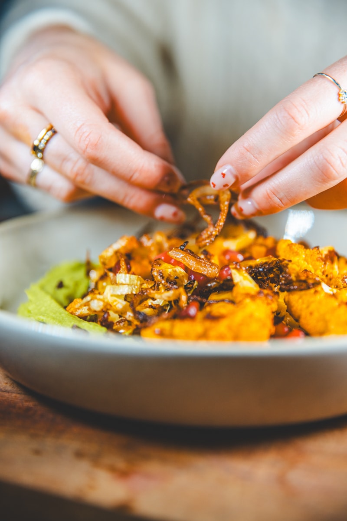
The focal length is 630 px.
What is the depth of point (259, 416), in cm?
23.3
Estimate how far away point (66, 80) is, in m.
0.34
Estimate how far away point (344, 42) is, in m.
0.48
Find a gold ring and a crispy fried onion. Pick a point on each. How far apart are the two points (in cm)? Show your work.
Gold ring: pixel (42, 140), depth: about 35.7 cm
Crispy fried onion: pixel (209, 199), depth: about 34.7 cm
Difference across the image: about 10.0 cm
Depth difference = 35.7 - 34.7 = 1.0 cm
Total distance = sqrt(difference across the image^2 + depth difference^2) = sqrt(10.0^2 + 1.0^2) = 10.0 cm
